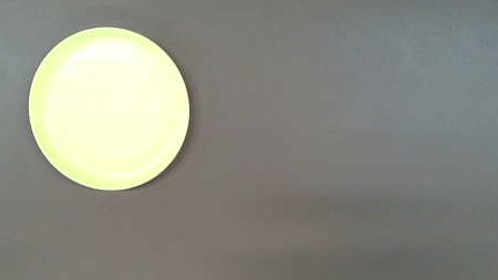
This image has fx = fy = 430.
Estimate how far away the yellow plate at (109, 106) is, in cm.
49.1
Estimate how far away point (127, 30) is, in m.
0.496
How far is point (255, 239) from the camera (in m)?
0.541
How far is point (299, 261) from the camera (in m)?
0.546
